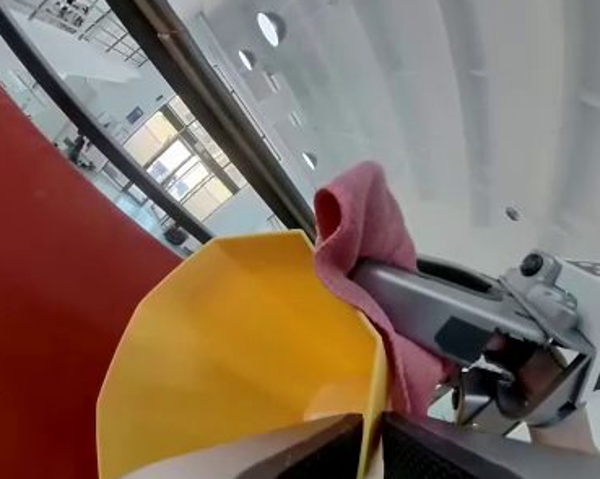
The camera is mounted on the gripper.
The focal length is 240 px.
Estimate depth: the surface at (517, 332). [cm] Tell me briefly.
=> In this image, the depth of the surface at (517, 332) is roughly 8.1 centimetres.
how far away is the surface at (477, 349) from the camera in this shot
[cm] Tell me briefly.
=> The surface at (477, 349) sits 8.9 centimetres from the camera.
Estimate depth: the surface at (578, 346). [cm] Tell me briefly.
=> The distance from the camera to the surface at (578, 346) is 6.2 centimetres.
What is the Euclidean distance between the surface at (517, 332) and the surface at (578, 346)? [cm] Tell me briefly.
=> Between the surface at (517, 332) and the surface at (578, 346), the distance is 3.5 centimetres.
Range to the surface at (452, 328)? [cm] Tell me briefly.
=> The depth of the surface at (452, 328) is 9.4 centimetres.
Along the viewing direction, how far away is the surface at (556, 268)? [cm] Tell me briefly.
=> From the viewpoint of this photo, the surface at (556, 268) is 9.7 centimetres away.
